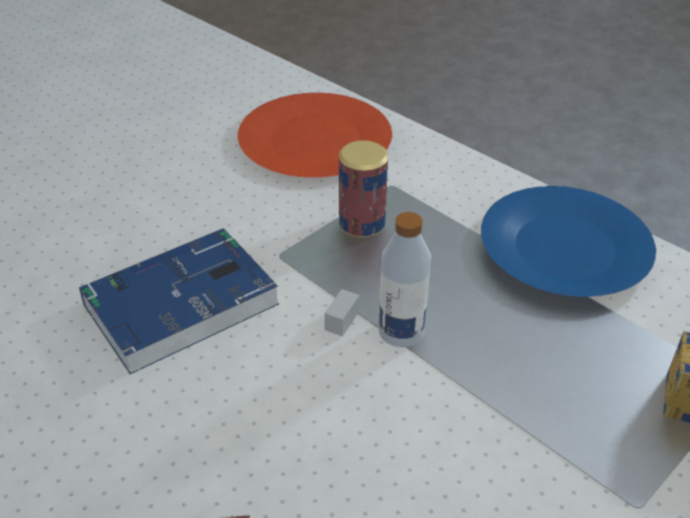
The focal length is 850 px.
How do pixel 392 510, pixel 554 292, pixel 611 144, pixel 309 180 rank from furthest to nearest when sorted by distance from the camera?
pixel 611 144, pixel 309 180, pixel 554 292, pixel 392 510

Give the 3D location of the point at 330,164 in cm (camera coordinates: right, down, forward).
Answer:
(-2.2, -14.5, 130.2)

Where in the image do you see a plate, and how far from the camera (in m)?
(568, 241), 1.170 m

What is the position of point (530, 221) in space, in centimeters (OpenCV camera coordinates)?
(26.4, -5.3, 120.2)

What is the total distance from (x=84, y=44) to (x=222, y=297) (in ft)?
2.627

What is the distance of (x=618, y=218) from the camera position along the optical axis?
3.912 ft

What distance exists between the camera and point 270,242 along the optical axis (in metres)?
1.175

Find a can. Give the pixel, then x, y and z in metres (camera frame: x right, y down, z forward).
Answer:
[362, 188], at (0.024, -0.093, 1.119)

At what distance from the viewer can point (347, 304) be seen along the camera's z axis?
103.6 centimetres

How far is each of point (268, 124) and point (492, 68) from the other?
65.32 inches

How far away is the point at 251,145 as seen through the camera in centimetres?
133.3

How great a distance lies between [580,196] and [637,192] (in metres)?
1.216

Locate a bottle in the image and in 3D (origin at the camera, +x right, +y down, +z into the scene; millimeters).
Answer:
[404, 283], at (68, 27, 955)

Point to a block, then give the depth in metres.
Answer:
[342, 312], 1.027 metres

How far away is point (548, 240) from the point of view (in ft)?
3.844

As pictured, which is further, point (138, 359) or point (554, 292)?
point (554, 292)

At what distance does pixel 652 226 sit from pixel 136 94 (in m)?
1.415

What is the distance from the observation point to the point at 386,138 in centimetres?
134.6

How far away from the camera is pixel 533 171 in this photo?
241.9 centimetres

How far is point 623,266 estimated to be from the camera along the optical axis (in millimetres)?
1124

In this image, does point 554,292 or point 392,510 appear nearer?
point 392,510
